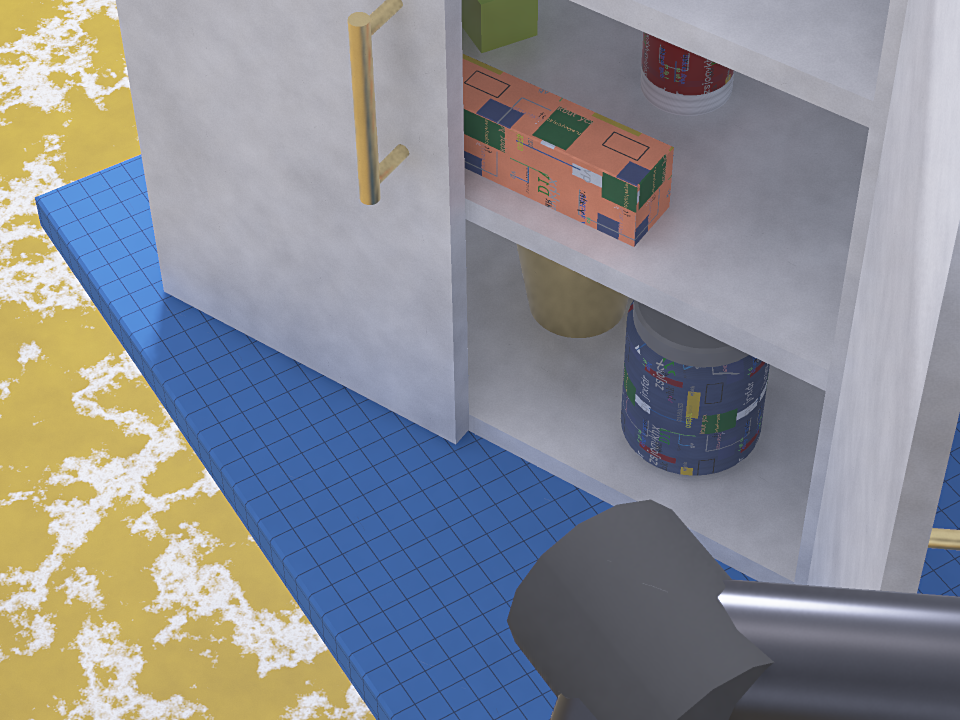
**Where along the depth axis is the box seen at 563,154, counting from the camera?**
1157 millimetres.

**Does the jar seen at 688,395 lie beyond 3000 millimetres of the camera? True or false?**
False.

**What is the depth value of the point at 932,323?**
765 millimetres.

